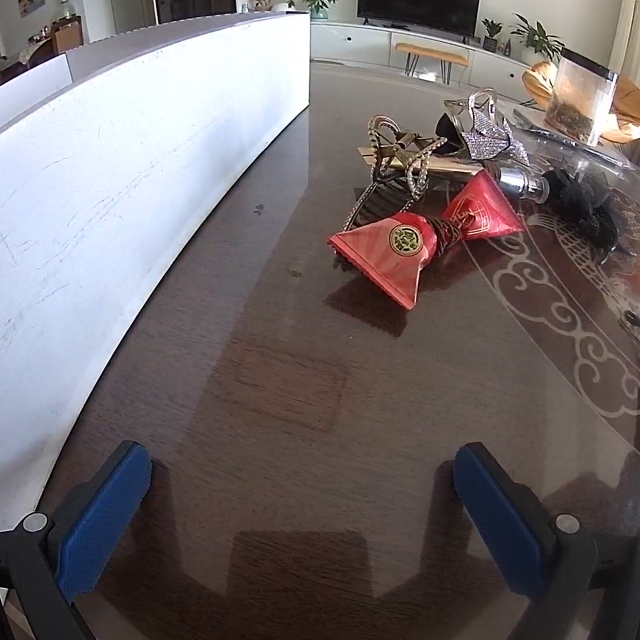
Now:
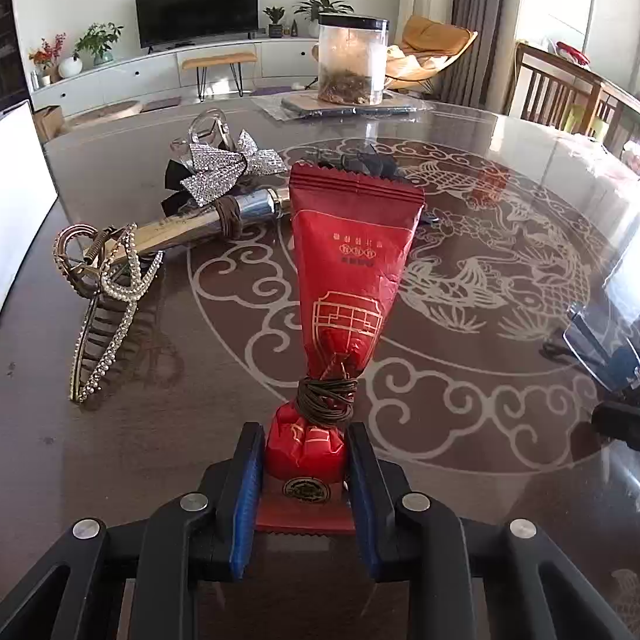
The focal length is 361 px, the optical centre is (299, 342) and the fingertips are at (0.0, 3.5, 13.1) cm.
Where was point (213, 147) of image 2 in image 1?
[486, 118]
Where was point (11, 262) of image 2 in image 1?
[268, 132]
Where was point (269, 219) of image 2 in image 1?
[515, 195]
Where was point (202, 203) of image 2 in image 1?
[473, 156]
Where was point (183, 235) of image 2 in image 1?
[453, 173]
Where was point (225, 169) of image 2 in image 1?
[494, 140]
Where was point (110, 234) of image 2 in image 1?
[416, 139]
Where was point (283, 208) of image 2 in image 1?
[528, 192]
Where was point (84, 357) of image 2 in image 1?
[353, 223]
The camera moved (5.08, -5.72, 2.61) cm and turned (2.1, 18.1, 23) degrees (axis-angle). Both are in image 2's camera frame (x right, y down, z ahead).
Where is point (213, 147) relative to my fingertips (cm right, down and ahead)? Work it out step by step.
Same point in image 1: (486, 118)
Lens distortion: too large to triangulate
Depth ≈ 19.4 cm
Right of the camera ≈ -5.3 cm
Down from the camera ≈ -12.0 cm
From the fingertips = (right, down, depth) − fingertips = (-5.3, -12.0, 19.4) − (0.0, 3.5, 13.1) = (-5.3, -15.5, 6.3) cm
If I closed now, would that point be between the fingertips? no
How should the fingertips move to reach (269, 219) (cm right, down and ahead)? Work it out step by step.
Same point in image 1: (515, 195)
Lens distortion: too large to triangulate
Depth ≈ 21.5 cm
Right of the camera ≈ -1.8 cm
Down from the camera ≈ -7.6 cm
From the fingertips = (right, down, depth) − fingertips = (-1.8, -7.6, 21.5) − (0.0, 3.5, 13.1) = (-1.8, -11.1, 8.4) cm
If I closed now, would that point be between the fingertips? no
